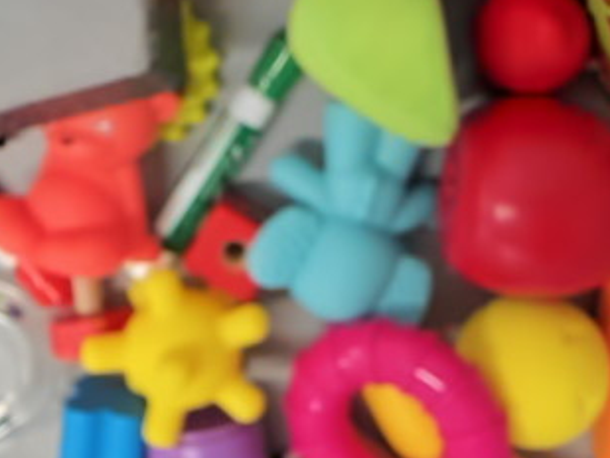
Say the depth of the surface at (x=607, y=83). In cm, please. Leave out the unit. Answer: 38.9
Does the yellow spiky toy at pixel (x=180, y=350) fall at a range of less than 30 cm from the camera? (Y/N) Answer: N
So how far is the surface at (x=516, y=291) from the surface at (x=208, y=42), in cm? Leave out the unit. Answer: 15.3
distance from camera to the surface at (x=56, y=143), in cm? Leave out the unit. Answer: 36.8
Report the point-to-point distance between the surface at (x=56, y=143) and the yellow spiky toy at pixel (x=180, y=350). In cm, please. Leave out the unit. Answer: 9.3
Does the surface at (x=208, y=42) fall at a range of less than 75 cm from the camera? (Y/N) Answer: Y
Could you estimate how far the surface at (x=516, y=291) is from the camera, in cm? Leave out the unit. Answer: 37.6
Depth reading at the surface at (x=226, y=285), in cm? Leave out the unit. Answer: 40.2
